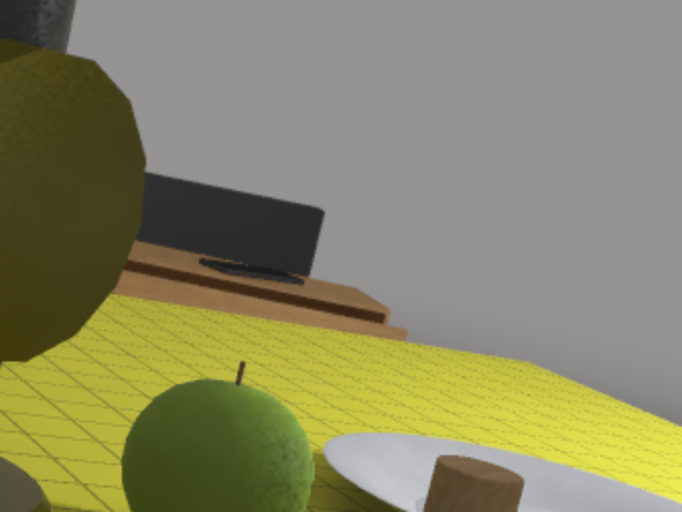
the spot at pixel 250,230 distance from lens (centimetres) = 268.4
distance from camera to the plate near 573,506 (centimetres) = 92.4
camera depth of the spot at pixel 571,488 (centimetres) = 94.1
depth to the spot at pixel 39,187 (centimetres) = 52.0
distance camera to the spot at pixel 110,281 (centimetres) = 55.9
